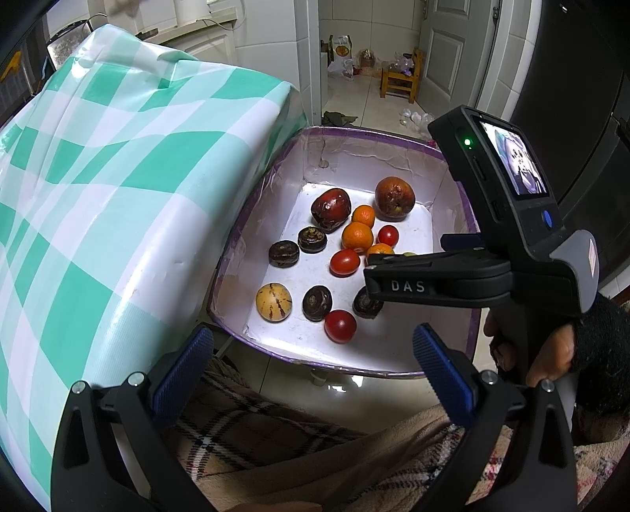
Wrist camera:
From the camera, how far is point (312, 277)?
Approximately 13.6 inches.

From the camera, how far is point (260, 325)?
Approximately 12.1 inches.

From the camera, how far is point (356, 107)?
Approximately 65.6 inches.

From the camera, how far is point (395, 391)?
Approximately 27.1 inches.

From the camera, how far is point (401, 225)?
Approximately 15.6 inches.

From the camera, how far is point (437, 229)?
Approximately 14.6 inches.

